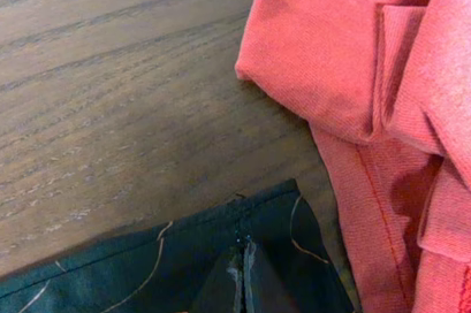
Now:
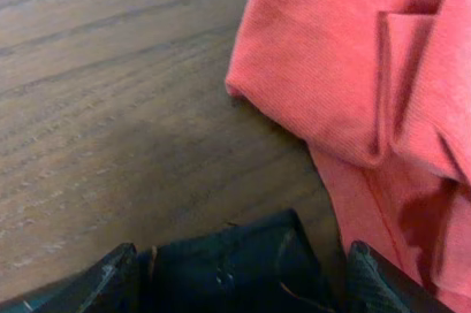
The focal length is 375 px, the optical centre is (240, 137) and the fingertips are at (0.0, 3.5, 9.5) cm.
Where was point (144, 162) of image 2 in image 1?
[161, 140]
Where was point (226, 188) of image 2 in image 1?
[235, 163]
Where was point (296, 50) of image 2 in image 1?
[300, 38]
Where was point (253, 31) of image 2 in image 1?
[261, 21]
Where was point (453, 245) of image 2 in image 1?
[435, 212]
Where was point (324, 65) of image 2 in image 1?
[325, 52]
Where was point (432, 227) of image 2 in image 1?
[421, 198]
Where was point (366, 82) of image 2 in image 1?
[363, 67]
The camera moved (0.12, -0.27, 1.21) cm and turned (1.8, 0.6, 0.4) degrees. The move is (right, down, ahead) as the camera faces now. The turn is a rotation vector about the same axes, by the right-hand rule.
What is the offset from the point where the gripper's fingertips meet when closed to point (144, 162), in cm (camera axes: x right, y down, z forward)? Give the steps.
In image 1: (161, 140)
Lens distortion: small
Corrected for the turn = (161, 140) rotated by (-1.8, -0.6, -0.4) degrees = (157, 152)
Disparity in x = 157 - 144 = 13 px
Pixels from centre = 157 - 240 = -83 px
Depth = (focal length * move right - pixels from centre * move ahead) / disparity = (375 * 0.12 - (-83) * 1.21) / 13 = (45 - (-100.43)) / 13 = 145.43 / 13 = 11.2 cm
Right of the camera = (x - centre x) * depth / focal length = (144 - 240) * 11.2 / 375 = -2.9 cm
Down from the camera = (y - centre y) * depth / focal length = (162 - 137) * 11.2 / 375 = 0.7 cm
From the fingertips = (right, down, depth) - fingertips = (-2.9, 0.7, 11.2) - (0.0, 3.5, 9.5) = (-2.9, -2.8, 1.7) cm
If I closed now, would that point be between the fingertips? no
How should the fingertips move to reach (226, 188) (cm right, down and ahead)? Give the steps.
In image 1: (235, 163)
Lens distortion: small
Corrected for the turn = (235, 163) rotated by (-1.8, -0.6, -0.4) degrees = (231, 175)
Disparity in y = 175 - 188 = -13 px
Pixels from centre = 175 - 137 = 38 px
Depth = (focal length * move down - pixels from centre * move ahead) / disparity = (375 * (-0.27) - 38 * 1.21) / (-13) = (-101.25 - 45.98) / (-13) = -147.23 / (-13) = 11.3 cm
Right of the camera = (x - centre x) * depth / focal length = (226 - 240) * 11.3 / 375 = -0.4 cm
Down from the camera = (y - centre y) * depth / focal length = (188 - 137) * 11.3 / 375 = 1.5 cm
From the fingertips = (right, down, depth) - fingertips = (-0.4, 1.5, 11.3) - (0.0, 3.5, 9.5) = (-0.4, -2.0, 1.8) cm
If I closed now, would that point be between the fingertips? no
